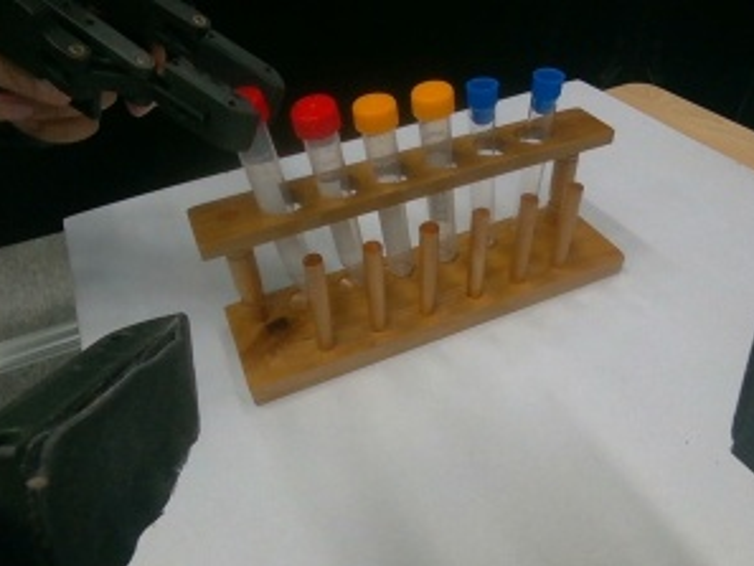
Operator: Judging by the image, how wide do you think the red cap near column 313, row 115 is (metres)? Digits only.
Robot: 0.020
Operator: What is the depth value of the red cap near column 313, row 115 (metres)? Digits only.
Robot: 0.241
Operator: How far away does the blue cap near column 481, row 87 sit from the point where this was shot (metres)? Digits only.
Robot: 0.285
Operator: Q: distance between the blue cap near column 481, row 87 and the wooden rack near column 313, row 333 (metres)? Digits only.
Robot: 0.158
